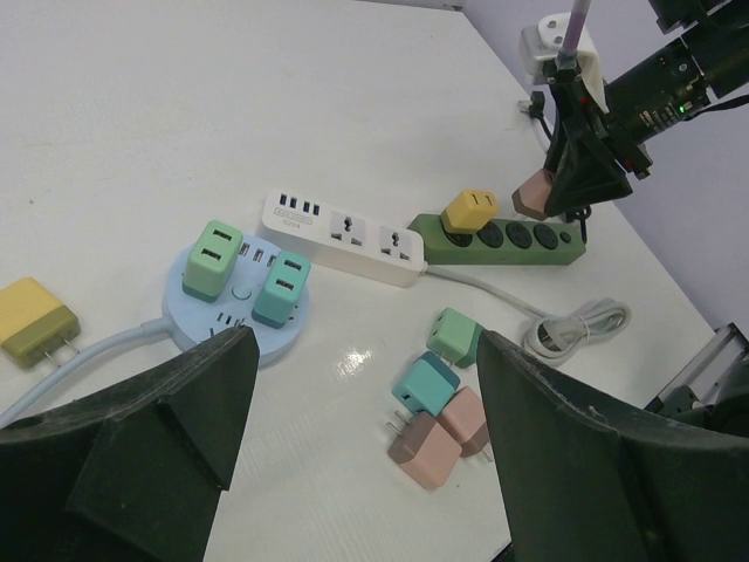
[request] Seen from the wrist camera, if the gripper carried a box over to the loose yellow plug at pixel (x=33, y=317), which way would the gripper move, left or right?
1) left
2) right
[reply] 1) left
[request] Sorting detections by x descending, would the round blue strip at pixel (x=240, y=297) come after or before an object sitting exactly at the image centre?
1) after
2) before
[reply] 1) after
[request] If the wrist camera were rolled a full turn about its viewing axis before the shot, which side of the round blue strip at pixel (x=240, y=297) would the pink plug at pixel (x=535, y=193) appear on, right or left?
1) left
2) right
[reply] 2) right
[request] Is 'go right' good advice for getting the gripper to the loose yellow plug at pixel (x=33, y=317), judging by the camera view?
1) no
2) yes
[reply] 1) no
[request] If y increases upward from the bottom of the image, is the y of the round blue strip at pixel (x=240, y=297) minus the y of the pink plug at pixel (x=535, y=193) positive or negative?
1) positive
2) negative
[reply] 2) negative
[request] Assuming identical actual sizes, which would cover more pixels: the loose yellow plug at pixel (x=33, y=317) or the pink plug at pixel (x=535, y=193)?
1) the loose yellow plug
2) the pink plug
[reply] 1) the loose yellow plug
